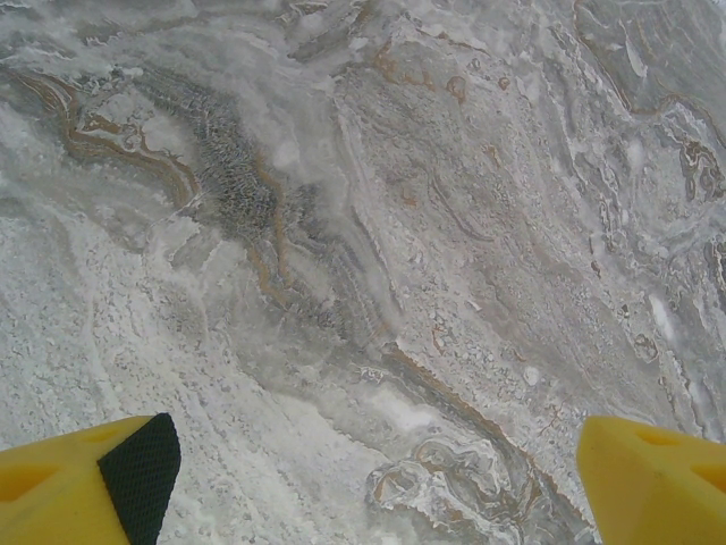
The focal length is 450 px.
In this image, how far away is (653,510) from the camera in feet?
0.225

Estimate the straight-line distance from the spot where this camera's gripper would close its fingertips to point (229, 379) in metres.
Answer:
0.118

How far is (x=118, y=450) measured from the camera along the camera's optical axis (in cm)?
7.4

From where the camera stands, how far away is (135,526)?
7.9 cm

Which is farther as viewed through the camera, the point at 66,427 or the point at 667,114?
the point at 667,114

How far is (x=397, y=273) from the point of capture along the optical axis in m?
0.227

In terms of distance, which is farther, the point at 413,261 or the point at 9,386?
the point at 413,261

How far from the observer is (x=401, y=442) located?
0.715ft

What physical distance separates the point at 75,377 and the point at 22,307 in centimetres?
3.3

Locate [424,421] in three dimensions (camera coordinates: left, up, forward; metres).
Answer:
(-0.028, -0.075, 0.224)

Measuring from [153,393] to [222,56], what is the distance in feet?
0.505

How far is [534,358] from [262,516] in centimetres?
16.3

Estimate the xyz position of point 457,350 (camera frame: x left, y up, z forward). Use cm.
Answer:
(-4.7, -4.1, 23.5)

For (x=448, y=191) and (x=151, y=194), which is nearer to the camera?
(x=151, y=194)

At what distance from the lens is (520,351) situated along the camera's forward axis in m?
0.249

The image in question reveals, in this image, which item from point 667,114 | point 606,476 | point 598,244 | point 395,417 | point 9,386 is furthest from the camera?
point 667,114

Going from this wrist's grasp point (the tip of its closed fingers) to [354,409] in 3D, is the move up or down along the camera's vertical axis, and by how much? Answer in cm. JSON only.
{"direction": "down", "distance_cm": 3.0}

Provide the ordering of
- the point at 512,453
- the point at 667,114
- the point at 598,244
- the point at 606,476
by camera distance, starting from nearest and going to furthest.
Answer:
the point at 606,476, the point at 512,453, the point at 598,244, the point at 667,114

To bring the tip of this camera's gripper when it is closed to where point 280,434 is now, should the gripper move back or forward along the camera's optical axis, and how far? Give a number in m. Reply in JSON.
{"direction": "forward", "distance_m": 0.105}

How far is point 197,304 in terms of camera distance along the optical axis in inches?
7.54

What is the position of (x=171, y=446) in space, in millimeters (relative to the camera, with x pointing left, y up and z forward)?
(41, -36, 92)

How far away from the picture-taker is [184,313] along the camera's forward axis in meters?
0.189

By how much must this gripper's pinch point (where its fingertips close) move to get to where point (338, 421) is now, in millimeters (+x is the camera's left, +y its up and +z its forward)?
(15, -34, 115)

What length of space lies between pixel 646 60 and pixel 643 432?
331mm

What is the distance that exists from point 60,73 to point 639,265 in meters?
0.333

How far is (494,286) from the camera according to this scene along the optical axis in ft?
0.811

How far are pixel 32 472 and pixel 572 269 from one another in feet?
0.880
